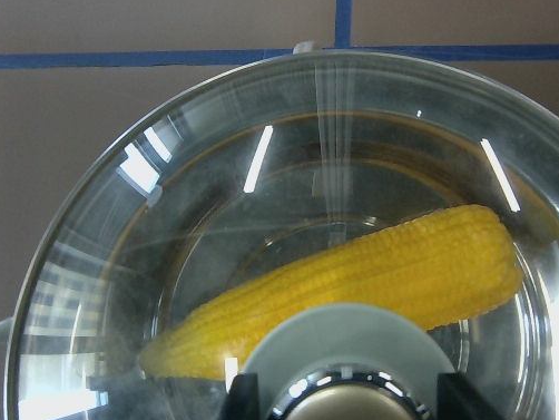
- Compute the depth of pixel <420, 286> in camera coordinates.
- It's roughly 0.216 meters from the lens.
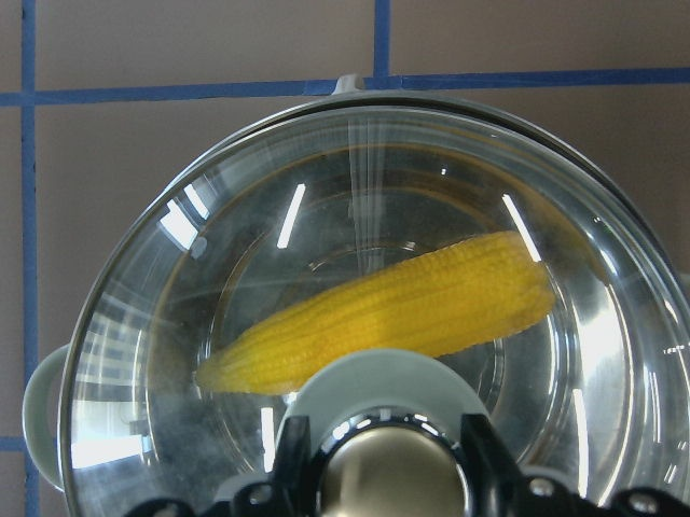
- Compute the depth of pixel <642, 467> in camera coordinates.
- It's roughly 0.199 meters from the lens.
